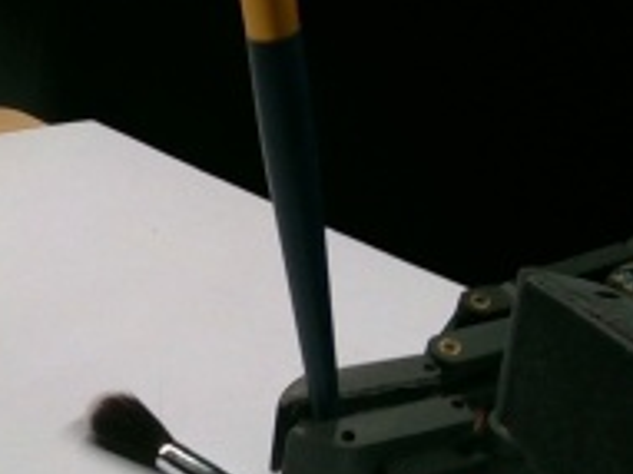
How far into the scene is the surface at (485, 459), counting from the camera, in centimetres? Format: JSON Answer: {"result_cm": 16.2}
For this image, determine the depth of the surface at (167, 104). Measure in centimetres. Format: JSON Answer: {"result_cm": 144.2}
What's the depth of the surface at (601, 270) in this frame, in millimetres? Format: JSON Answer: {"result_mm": 213}
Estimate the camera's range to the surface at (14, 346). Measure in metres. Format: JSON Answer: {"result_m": 0.309}
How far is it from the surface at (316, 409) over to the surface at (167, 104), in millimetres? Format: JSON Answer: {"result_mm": 1359}
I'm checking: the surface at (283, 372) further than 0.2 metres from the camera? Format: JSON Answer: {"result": true}
